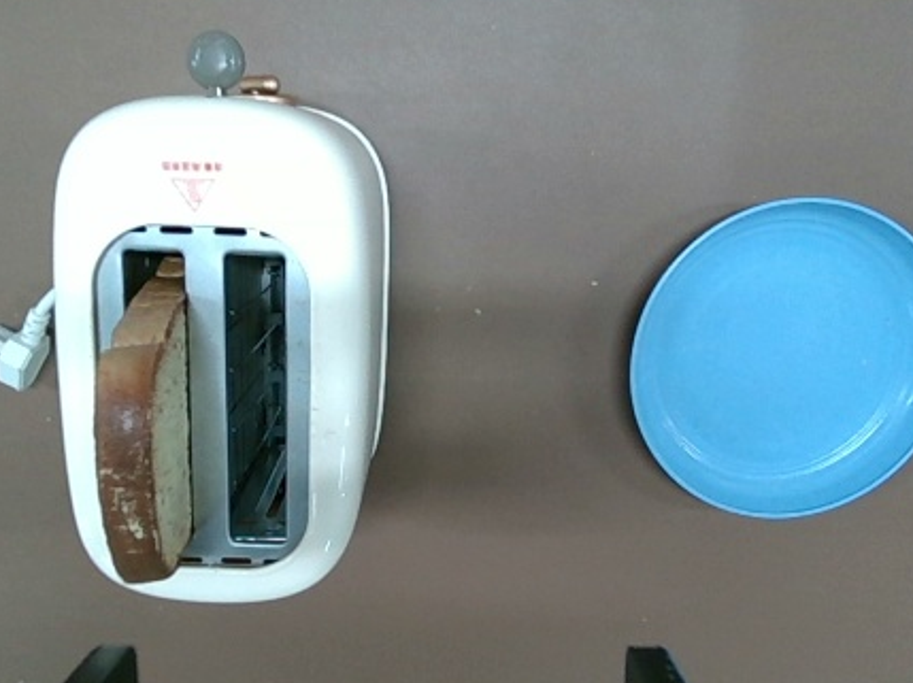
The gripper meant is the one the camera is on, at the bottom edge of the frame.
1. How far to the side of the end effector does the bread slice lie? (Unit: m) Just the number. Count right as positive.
-0.092
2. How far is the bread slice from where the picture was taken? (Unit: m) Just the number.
0.288
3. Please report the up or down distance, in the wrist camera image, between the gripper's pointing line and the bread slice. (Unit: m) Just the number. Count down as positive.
-0.047
